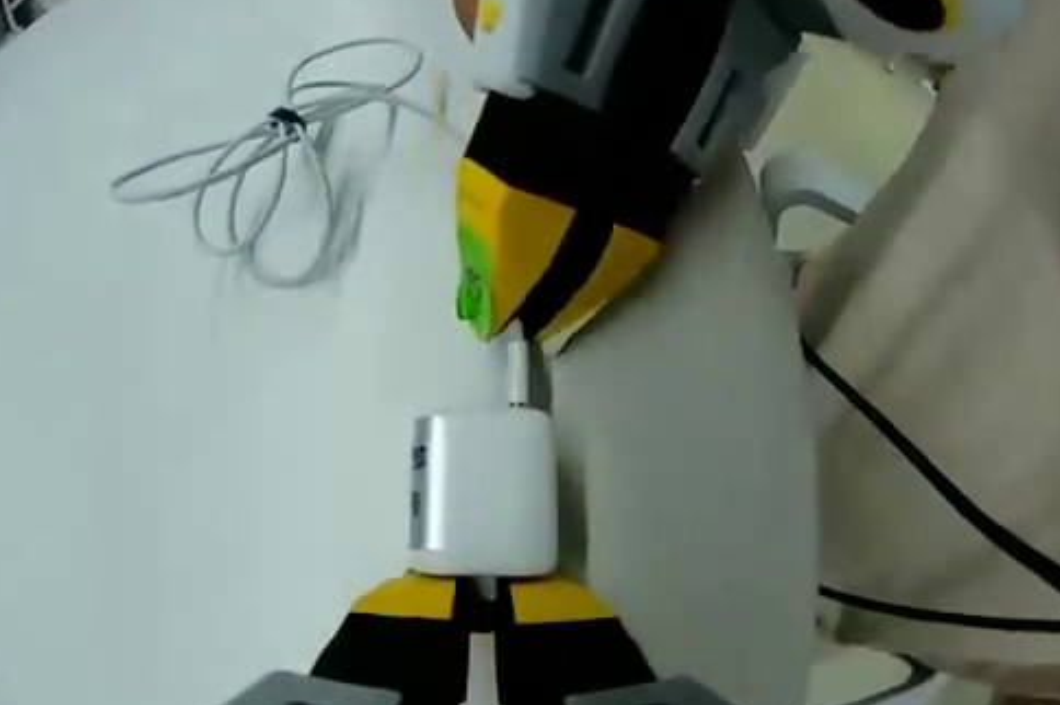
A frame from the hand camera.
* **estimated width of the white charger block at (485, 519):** 33 mm
